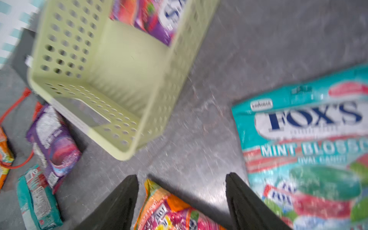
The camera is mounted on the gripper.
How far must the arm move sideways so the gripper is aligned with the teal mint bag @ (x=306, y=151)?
Right: 127 mm
